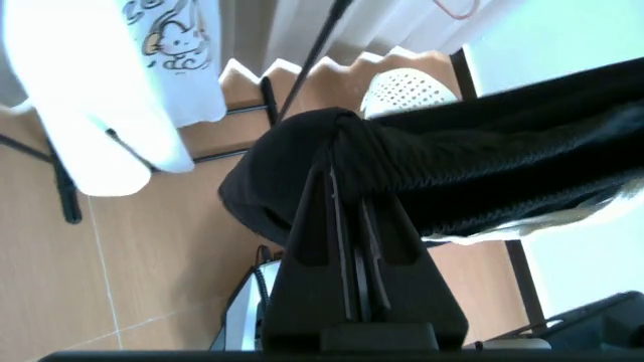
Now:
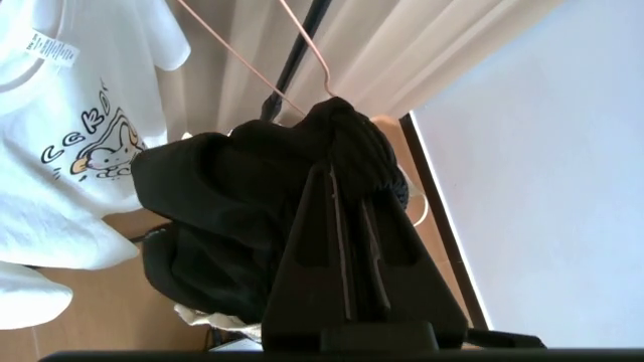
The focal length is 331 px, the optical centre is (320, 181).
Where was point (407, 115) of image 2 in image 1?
[459, 50]
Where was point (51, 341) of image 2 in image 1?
[111, 251]
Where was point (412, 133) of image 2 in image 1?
[463, 70]
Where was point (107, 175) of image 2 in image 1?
[173, 66]
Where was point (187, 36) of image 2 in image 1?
out of view
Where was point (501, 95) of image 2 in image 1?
[578, 19]
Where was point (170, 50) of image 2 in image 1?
out of view
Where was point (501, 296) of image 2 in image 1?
[547, 242]
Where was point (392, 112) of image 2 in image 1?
[443, 48]
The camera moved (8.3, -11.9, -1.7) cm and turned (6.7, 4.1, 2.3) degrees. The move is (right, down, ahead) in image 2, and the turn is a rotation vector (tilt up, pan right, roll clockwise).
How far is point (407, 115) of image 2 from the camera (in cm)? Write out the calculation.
Match in image 1: (459, 50)
Lens distortion: small
Without the rotation = (459, 50) rotated by (-6.7, -4.1, -2.3) degrees = (423, 91)
Shift in y = 91 - 115 = -24 px
Pixels from centre = 91 - 181 = -90 px
Depth = (focal length · move down - pixels from centre · move ahead) / shift = (331 · (-11.9) - (-90) · (-1.7)) / (-24) = (-3938.9 - 153) / (-24) = -4091.9 / (-24) = 170.5 cm
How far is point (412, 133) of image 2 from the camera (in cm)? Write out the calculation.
Match in image 1: (463, 70)
Lens distortion: small
Without the rotation = (463, 70) rotated by (-6.7, -4.1, -2.3) degrees = (428, 109)
Shift in y = 109 - 133 = -24 px
Pixels from centre = 109 - 181 = -72 px
Depth = (focal length · move down - pixels from centre · move ahead) / shift = (331 · (-11.9) - (-72) · (-1.7)) / (-24) = (-3938.9 - 122.4) / (-24) = -4061.3 / (-24) = 169.2 cm
